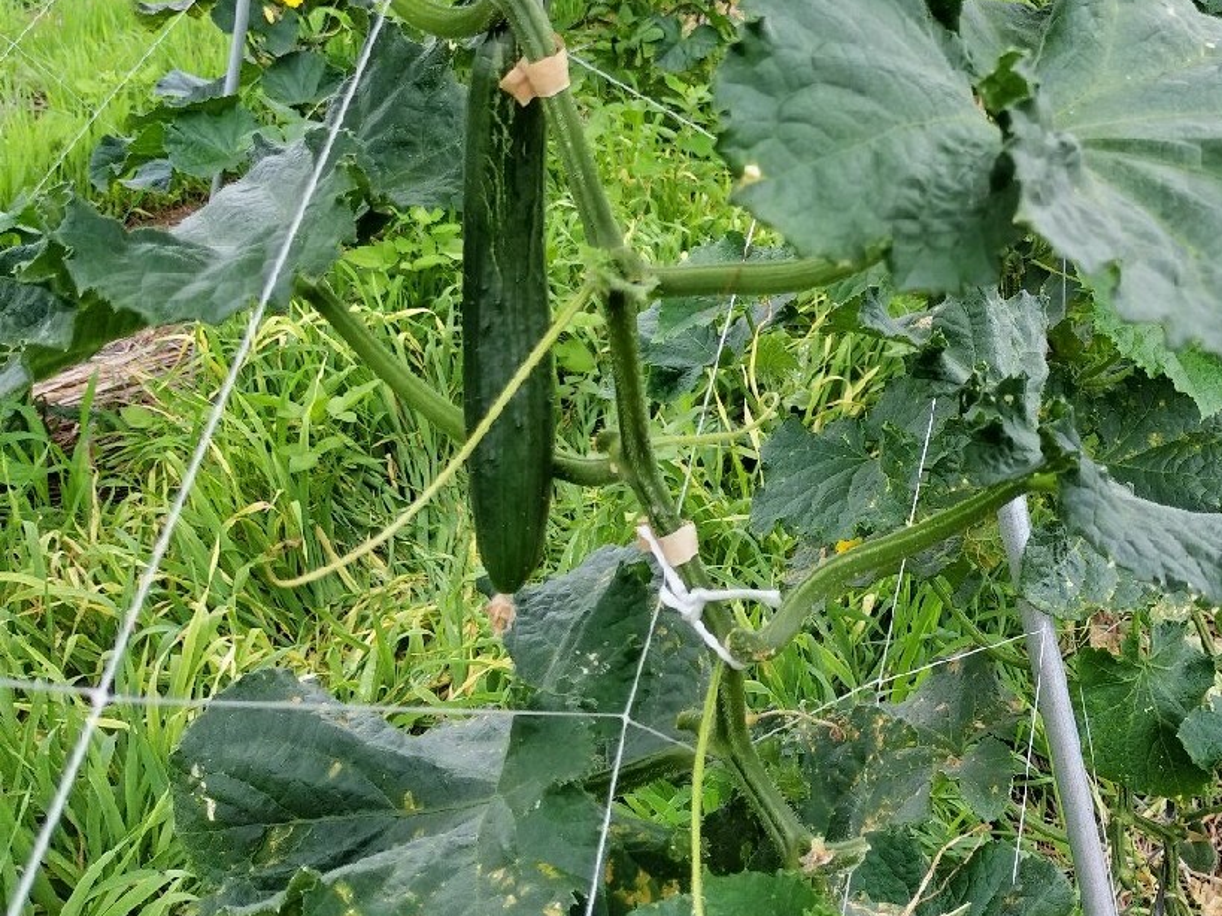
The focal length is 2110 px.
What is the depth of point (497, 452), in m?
0.763
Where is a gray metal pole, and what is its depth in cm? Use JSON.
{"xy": [1073, 789], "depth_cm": 108.6}
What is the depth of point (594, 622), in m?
0.862
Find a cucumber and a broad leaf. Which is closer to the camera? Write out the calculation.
Cucumber: pixel (505, 318), depth ≈ 76.4 cm
Broad leaf: pixel (387, 839), depth ≈ 84.1 cm
Compare the depths: 76.4 < 84.1
Answer: cucumber
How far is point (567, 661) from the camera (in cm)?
85.5
